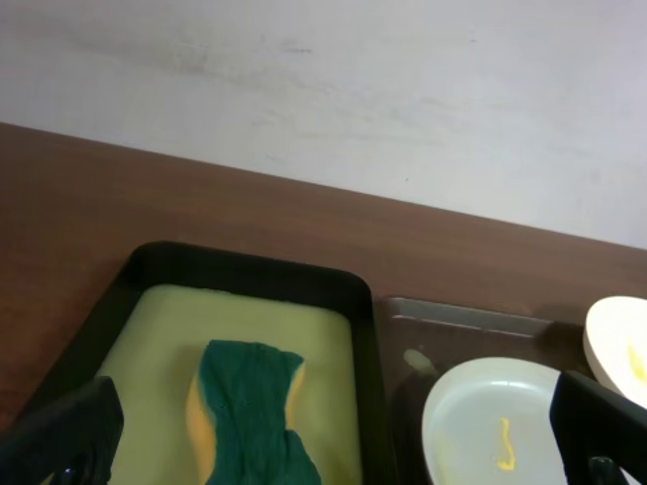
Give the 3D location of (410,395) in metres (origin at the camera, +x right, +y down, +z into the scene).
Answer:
(0.065, 0.114, 0.322)

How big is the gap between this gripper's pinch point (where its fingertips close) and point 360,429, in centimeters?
21.3

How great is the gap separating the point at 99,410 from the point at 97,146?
0.58m

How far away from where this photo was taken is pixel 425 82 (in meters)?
0.56

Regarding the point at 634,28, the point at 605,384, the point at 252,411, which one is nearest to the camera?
the point at 252,411

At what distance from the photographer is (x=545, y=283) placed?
0.52 metres

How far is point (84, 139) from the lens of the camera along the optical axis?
23.58 inches

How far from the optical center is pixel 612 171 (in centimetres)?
61.4

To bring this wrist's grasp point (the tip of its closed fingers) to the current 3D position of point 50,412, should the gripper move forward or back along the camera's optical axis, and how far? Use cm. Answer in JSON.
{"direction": "back", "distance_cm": 1.9}

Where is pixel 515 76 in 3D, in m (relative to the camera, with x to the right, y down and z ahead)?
(0.247, -0.214, 0.550)

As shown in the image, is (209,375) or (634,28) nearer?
(209,375)

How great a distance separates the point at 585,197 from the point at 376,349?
0.50 meters

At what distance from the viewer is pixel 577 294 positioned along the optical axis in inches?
20.21

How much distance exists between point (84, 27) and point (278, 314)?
436 millimetres

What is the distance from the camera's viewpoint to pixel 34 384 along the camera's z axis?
273mm

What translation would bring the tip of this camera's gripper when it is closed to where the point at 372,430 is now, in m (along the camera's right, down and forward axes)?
(0.029, 0.084, 0.178)

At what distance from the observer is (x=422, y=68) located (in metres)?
0.55

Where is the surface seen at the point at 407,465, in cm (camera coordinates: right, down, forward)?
(5.3, 14.0, 27.1)

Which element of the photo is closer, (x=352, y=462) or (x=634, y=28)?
(x=352, y=462)

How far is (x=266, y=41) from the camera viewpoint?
0.54 metres

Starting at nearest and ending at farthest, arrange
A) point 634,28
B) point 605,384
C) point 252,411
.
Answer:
point 252,411 < point 605,384 < point 634,28

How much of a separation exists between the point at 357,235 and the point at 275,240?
0.344 ft

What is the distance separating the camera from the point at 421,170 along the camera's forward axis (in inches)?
24.40

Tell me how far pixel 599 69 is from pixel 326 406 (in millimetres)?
542

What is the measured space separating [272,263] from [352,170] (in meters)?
0.29

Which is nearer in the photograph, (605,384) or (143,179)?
(605,384)

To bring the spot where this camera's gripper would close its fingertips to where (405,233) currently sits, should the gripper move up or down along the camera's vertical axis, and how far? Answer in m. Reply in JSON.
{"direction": "up", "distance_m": 0.045}
